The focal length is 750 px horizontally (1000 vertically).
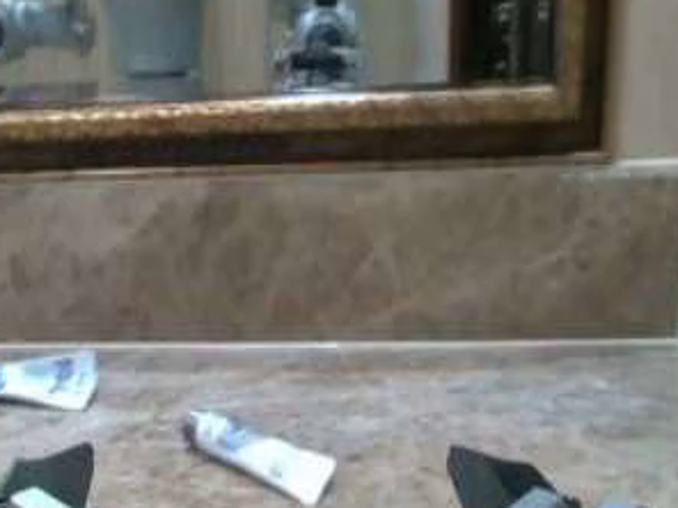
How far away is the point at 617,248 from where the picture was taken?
692 mm

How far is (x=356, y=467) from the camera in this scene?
539 mm

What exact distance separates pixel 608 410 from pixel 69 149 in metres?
0.478

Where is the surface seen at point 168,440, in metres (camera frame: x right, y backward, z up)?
(-0.131, -0.558, -0.107)

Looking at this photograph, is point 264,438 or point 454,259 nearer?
point 264,438

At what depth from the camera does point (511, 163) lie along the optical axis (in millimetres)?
678

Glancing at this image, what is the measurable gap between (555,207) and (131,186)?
375 millimetres

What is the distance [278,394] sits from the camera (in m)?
0.621

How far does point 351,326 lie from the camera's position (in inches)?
26.94

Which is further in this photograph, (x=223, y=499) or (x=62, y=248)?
(x=62, y=248)

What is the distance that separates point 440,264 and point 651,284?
184 mm

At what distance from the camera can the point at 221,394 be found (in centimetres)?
61.7

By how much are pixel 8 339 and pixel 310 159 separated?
1.061ft

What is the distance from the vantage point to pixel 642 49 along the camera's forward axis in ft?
2.266

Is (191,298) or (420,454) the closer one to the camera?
(420,454)

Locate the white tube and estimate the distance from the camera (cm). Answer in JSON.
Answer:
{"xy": [262, 458], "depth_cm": 52.1}

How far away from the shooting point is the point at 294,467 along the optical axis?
20.32 inches

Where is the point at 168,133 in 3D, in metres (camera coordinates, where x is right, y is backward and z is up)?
(-0.151, -0.639, 0.079)
